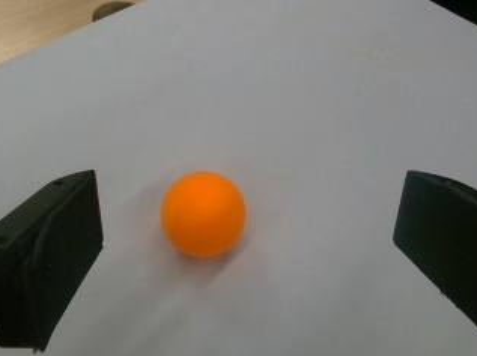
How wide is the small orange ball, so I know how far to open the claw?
1.5 in
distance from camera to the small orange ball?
5.6 in
